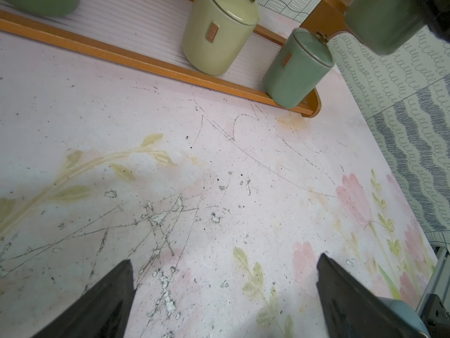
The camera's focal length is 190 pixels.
- object width the green canister seen at (302, 64) (millimeters): 74
- depth at the green canister seen at (302, 64) (millimeters): 273
